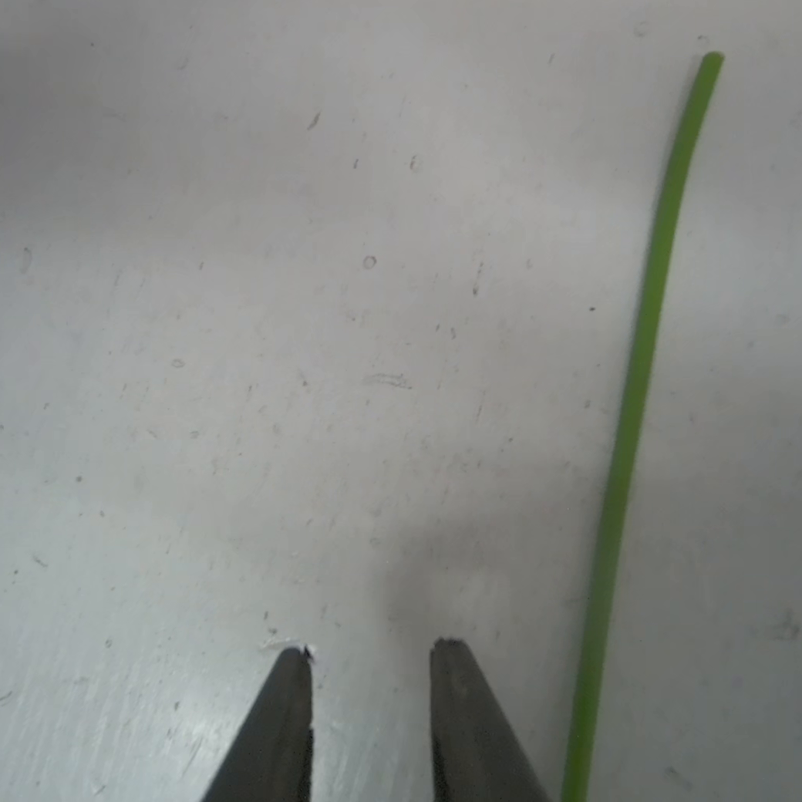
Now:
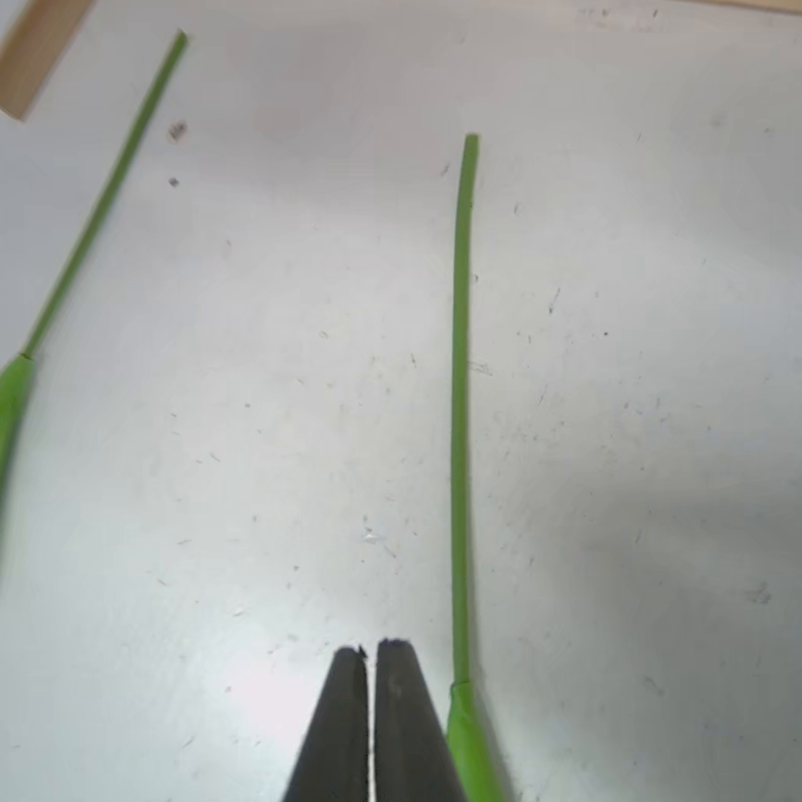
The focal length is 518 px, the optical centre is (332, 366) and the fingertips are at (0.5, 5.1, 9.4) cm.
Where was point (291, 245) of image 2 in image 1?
[115, 246]
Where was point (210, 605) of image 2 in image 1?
[55, 786]
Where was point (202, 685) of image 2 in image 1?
out of view
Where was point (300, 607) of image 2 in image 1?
[189, 762]
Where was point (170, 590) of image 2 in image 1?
out of view
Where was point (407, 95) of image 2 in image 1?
[252, 31]
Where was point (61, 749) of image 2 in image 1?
out of view
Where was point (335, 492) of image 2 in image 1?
[219, 584]
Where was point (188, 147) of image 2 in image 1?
out of view
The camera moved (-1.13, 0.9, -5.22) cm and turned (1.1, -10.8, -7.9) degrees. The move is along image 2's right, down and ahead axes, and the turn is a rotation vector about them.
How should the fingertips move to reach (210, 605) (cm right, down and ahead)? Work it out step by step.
Same point in image 1: (55, 786)
Lens distortion: small
With the camera's turn undone = (55, 786) rotated by (-1.1, 10.8, 7.9) degrees = (117, 733)
Disparity in y = 733 - 605 = 128 px
Pixels from centre = 733 - 366 = 367 px
Depth = (focal length · move down - pixels from centre · move ahead) / disparity = (518 · 0.9 - 367 · (-5.22)) / 128 = (466.2 - (-1915.74)) / 128 = 2381.94 / 128 = 18.6 cm
Right of the camera ≈ -4.5 cm
Down from the camera ≈ 8.1 cm
From the fingertips = (right, down, depth) - fingertips = (-4.5, 8.1, 18.6) - (0.5, 5.1, 9.4) = (-5.0, 3.0, 9.2) cm
Between the fingers? no
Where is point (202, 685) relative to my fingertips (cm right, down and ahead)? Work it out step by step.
Same point in image 1: out of view, so can't triangulate
Depth ≈ 18.1 cm
Right of the camera ≈ -4.6 cm
Down from the camera ≈ 10.5 cm
From the fingertips = (right, down, depth) - fingertips = (-4.6, 10.5, 18.1) - (0.5, 5.1, 9.4) = (-5.1, 5.4, 8.7) cm
Between the fingers? no
